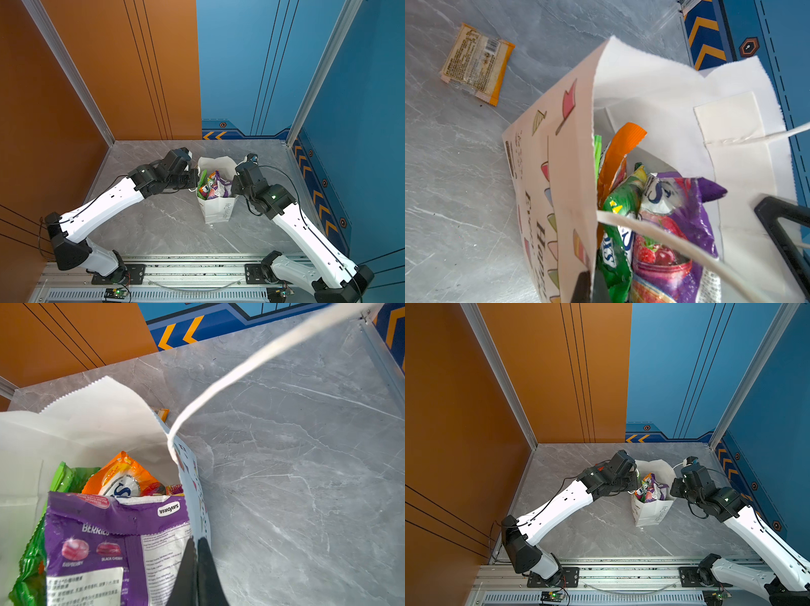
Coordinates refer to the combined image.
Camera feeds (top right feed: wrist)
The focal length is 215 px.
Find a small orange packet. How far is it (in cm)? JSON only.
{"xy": [476, 63], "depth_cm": 32.0}
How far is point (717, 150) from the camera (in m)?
0.189
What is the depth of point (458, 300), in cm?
28.0
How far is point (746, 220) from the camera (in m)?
0.187
